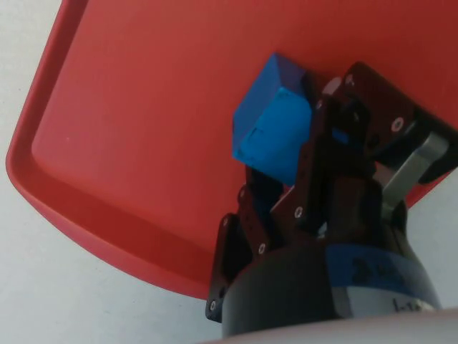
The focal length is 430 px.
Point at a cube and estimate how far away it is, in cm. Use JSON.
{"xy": [275, 129], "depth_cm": 23.1}
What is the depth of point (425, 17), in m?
0.244
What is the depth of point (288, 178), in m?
0.245
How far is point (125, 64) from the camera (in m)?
0.271
